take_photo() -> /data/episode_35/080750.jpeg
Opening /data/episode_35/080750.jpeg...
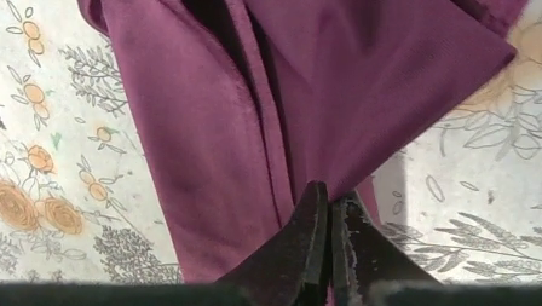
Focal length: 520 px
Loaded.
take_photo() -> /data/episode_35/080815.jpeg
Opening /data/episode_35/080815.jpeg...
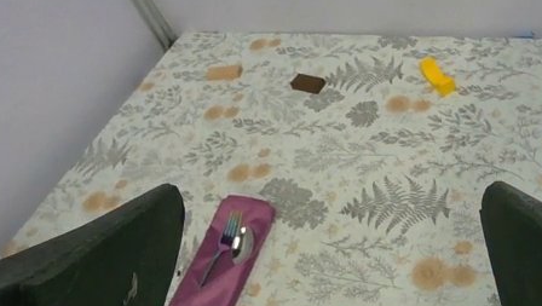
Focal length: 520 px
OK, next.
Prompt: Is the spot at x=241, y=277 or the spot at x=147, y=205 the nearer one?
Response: The spot at x=147, y=205, I think.

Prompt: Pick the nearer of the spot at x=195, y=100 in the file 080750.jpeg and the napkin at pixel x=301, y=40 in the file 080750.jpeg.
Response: The napkin at pixel x=301, y=40 in the file 080750.jpeg, I think.

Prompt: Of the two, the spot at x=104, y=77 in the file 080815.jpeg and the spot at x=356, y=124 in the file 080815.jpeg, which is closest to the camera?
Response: The spot at x=356, y=124 in the file 080815.jpeg sits closer.

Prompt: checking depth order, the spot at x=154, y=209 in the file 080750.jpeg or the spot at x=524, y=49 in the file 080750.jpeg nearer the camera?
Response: The spot at x=524, y=49 in the file 080750.jpeg sits closer.

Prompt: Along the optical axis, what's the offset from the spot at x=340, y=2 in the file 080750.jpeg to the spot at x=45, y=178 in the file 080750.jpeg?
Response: The gap is 0.160 meters.

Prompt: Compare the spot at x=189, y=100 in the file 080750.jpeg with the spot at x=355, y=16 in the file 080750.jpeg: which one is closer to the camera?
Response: It looks like the spot at x=355, y=16 in the file 080750.jpeg is nearer.

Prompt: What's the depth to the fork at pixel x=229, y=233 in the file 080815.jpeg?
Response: 0.774 meters, roughly.

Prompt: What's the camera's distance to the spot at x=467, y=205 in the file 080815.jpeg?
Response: Estimated at 0.683 meters.

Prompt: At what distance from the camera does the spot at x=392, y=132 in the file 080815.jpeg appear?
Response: The depth is 0.819 meters.

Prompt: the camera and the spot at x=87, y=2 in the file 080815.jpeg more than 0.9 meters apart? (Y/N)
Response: Y.

